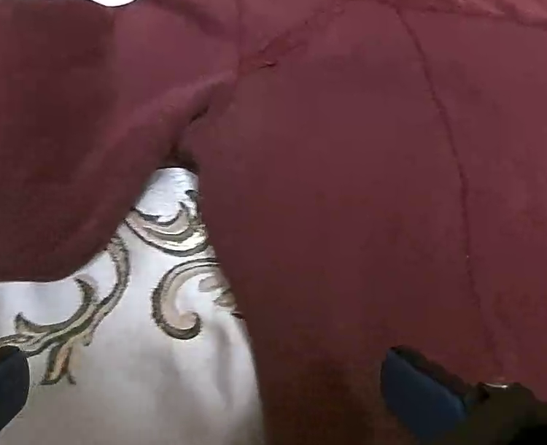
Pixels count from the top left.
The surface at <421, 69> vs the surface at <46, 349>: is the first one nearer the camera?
no

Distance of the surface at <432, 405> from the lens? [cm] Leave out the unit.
11.2

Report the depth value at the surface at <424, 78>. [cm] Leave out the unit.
28.6

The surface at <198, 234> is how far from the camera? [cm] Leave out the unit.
23.5

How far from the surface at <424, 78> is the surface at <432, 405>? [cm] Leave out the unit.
21.6

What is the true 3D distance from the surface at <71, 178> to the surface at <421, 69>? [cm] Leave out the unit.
19.3

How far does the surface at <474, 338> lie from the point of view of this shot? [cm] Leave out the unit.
21.2

